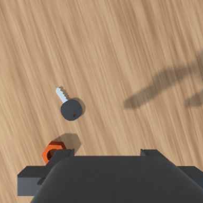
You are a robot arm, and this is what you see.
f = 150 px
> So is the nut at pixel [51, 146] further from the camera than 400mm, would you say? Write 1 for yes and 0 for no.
0
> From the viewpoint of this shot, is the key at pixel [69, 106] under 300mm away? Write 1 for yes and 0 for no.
1
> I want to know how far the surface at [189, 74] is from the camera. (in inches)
Approximately 7.8in.
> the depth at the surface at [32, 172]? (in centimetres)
It's about 9.2cm away.
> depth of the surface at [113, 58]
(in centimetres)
18.9cm.
